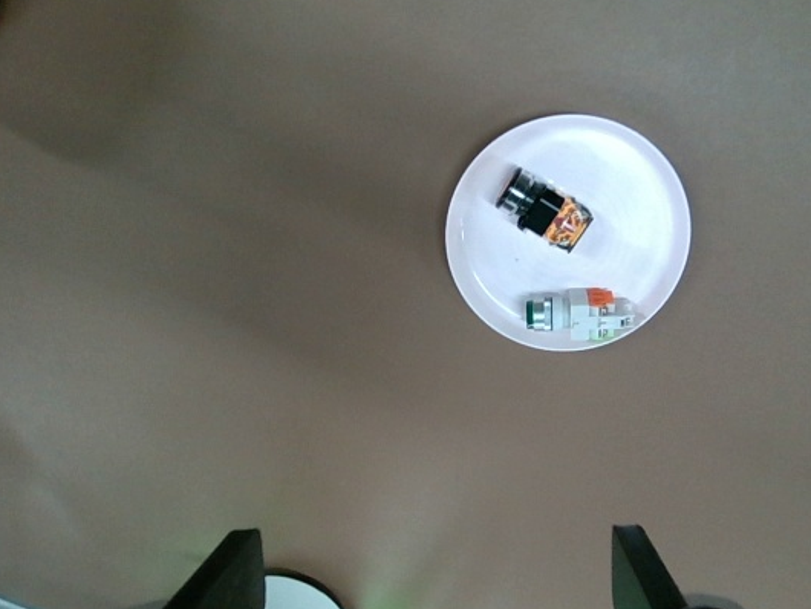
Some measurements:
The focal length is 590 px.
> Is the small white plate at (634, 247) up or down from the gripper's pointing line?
Go up.
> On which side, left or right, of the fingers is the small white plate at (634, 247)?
My answer: right.
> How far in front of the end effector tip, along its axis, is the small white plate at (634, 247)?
About 30.5 cm along the axis.
